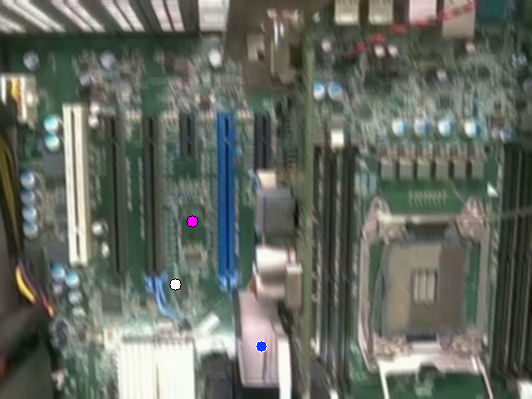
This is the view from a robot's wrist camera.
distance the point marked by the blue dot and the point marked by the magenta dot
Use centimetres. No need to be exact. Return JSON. {"value_cm": 18}
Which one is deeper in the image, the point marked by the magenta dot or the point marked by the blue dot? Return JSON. {"value": "point marked by the magenta dot"}
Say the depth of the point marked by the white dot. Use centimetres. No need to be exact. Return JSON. {"value_cm": 31}
